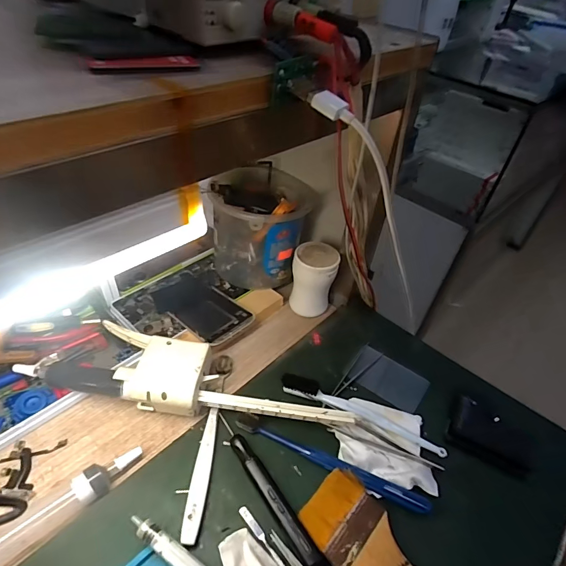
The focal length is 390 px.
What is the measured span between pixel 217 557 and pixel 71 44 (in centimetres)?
34.9

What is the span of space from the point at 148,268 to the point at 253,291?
0.15 m

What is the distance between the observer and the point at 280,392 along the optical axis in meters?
0.40

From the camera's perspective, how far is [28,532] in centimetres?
28.0

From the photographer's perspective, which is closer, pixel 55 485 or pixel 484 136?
pixel 55 485

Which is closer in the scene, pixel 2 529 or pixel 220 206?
pixel 2 529

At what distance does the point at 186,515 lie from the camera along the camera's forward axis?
0.991 ft

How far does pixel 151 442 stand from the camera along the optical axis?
356mm

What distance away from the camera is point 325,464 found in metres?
0.34

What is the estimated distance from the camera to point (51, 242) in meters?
0.17

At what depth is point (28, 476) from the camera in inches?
12.75

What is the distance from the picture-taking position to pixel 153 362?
36.3 centimetres

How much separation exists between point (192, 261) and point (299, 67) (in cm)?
34.8

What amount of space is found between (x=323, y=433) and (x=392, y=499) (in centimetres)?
8.2

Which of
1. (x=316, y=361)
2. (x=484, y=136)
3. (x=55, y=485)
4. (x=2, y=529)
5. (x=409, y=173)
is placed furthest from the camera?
(x=409, y=173)

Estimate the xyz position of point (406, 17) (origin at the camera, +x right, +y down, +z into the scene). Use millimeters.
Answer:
(280, -596, 911)

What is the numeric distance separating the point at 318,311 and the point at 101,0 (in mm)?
357

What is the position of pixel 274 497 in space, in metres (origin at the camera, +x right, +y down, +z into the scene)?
(-0.007, 0.177, 0.310)

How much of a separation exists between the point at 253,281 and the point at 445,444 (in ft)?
0.92

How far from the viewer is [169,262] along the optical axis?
54.5 centimetres

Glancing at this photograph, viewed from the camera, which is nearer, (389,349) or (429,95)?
(389,349)

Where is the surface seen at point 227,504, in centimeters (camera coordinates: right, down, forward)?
(-4.7, 18.8, 31.8)

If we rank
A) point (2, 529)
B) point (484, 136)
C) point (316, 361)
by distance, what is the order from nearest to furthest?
point (2, 529), point (316, 361), point (484, 136)
